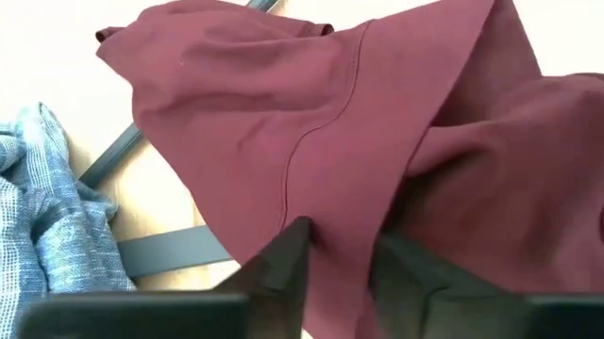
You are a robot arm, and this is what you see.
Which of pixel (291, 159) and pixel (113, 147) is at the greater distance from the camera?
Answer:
pixel (113, 147)
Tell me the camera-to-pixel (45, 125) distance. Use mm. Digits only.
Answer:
181
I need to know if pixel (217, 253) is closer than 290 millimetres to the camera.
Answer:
yep
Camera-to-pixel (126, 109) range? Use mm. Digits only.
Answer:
179
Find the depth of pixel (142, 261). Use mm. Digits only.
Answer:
159
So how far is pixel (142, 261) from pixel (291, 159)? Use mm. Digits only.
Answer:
107
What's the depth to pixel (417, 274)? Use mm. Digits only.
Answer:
64
